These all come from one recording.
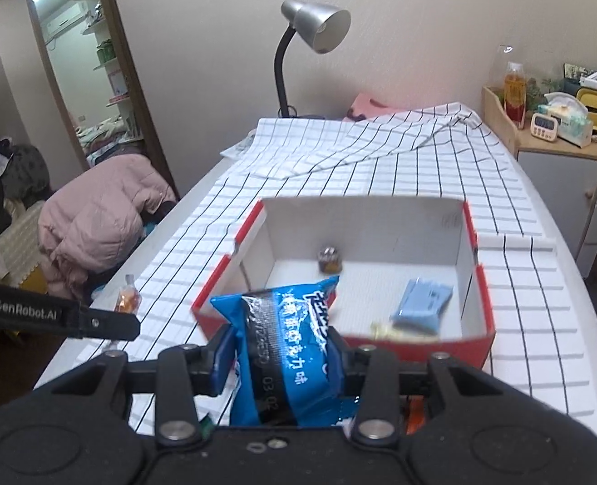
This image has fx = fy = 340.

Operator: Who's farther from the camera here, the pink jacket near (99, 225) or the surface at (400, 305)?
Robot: The pink jacket near (99, 225)
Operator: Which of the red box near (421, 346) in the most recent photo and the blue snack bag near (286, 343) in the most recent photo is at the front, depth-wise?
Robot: The blue snack bag
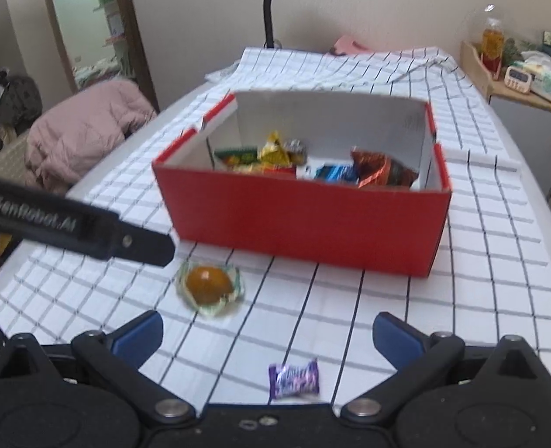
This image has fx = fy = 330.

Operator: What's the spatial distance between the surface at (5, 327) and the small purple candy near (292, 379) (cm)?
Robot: Around 35.8 cm
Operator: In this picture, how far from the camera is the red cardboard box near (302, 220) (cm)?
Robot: Around 28.8 cm
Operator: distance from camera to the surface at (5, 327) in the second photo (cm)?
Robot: Around 28.8 cm
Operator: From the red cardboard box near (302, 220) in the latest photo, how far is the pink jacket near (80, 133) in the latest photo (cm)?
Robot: Around 101.5 cm
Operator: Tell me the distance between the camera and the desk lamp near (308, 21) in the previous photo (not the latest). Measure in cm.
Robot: Around 69.1 cm
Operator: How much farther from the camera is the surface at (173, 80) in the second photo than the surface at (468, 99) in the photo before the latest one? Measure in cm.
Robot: 34.6 cm
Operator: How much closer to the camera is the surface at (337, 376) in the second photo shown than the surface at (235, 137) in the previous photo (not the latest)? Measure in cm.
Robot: 100.0 cm
